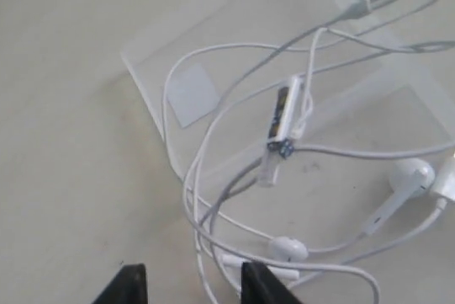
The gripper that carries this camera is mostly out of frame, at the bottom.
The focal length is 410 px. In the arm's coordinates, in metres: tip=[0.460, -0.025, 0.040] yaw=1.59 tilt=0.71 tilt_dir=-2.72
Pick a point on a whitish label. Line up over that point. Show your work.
Whitish label: pixel (193, 88)
Going straight down, the gripper lands at: (242, 298)
Error right in the image ≈ -0.024 m
Error up in the image ≈ 0.111 m
Image right, in the arm's axes = (cos(yaw), sin(yaw)) = (cos(1.59), sin(1.59)) = (-0.019, 1.000)
Image up, in the arm's axes = (-sin(yaw), cos(yaw)) = (-1.000, -0.019)
Move = error right × image right + error up × image up = -0.024 × (-0.019, 1.000) + 0.111 × (-1.000, -0.019) = (-0.111, -0.026) m
Target = tip + move = (0.460, -0.025) + (-0.111, -0.026) = (0.349, -0.051) m
Length of the move = √((-0.111)² + (-0.026)²) = 0.114 m
Lined up to begin with (within 0.02 m)? 0.114 ≥ 0.02, so no
